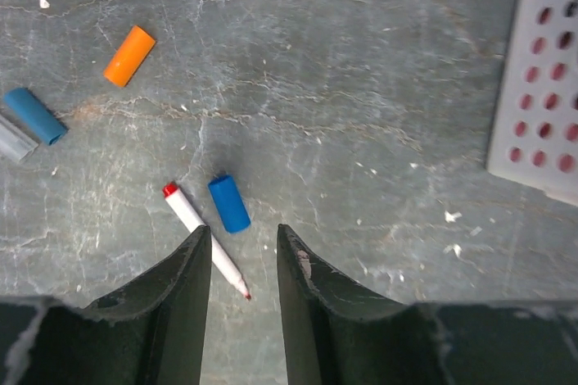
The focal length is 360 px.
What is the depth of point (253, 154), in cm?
20.5
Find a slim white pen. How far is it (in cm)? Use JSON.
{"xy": [176, 198], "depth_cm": 19.7}
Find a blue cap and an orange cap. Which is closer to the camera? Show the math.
Blue cap: pixel (231, 209), depth ≈ 19.8 cm
Orange cap: pixel (137, 45), depth ≈ 17.6 cm
Comparison: 17.6 < 19.8
Closer to the camera: orange cap
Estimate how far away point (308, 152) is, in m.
0.21
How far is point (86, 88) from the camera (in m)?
0.19
